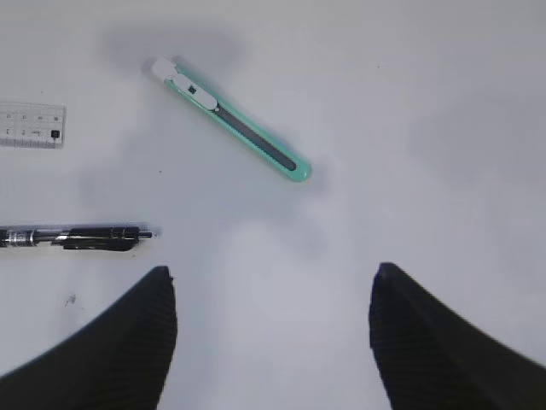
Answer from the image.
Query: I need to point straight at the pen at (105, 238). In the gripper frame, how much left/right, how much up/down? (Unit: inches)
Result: left by 4.2 inches, then down by 2.8 inches
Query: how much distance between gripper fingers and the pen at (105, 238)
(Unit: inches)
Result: 7.4 inches
